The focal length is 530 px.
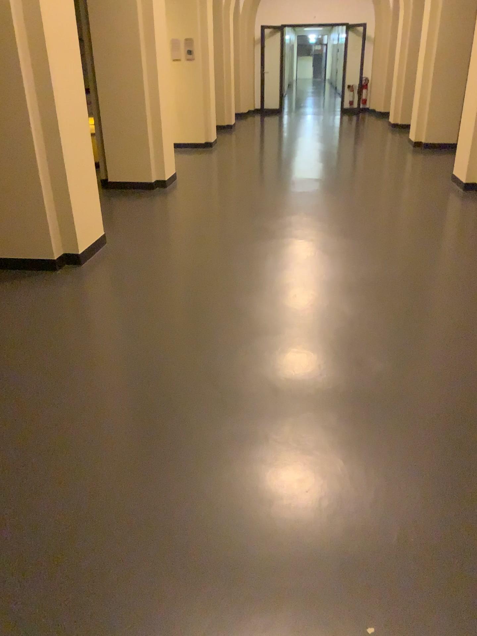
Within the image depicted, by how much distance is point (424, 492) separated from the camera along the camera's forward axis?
1.85 metres

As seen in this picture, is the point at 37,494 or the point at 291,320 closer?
the point at 37,494

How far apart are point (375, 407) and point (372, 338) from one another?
0.65 m

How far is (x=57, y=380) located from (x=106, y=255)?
180cm

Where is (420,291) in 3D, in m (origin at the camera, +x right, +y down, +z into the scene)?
(1.20, -0.13, 3.45)

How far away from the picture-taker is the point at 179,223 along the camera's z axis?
4816 millimetres

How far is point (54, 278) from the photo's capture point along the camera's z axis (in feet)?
12.4

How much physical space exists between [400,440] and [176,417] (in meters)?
0.93

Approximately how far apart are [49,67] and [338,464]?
121 inches

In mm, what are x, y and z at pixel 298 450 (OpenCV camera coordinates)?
(238, 544, 2066)

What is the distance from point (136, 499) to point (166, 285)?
6.36ft

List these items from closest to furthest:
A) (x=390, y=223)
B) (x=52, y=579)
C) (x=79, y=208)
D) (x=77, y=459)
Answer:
(x=52, y=579) → (x=77, y=459) → (x=79, y=208) → (x=390, y=223)

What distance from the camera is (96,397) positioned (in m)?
2.40

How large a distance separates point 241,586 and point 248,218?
12.3ft

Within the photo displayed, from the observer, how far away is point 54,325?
10.1 ft

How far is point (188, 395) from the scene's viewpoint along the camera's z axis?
7.91 feet

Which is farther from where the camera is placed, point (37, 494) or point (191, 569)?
point (37, 494)

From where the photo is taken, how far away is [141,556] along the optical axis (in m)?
1.62

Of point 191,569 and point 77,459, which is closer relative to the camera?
point 191,569

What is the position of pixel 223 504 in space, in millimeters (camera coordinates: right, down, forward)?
(-48, 666, 1815)

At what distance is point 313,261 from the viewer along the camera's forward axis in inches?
156

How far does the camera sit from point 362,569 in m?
1.58

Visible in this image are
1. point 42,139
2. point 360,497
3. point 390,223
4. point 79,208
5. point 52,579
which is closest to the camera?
point 52,579
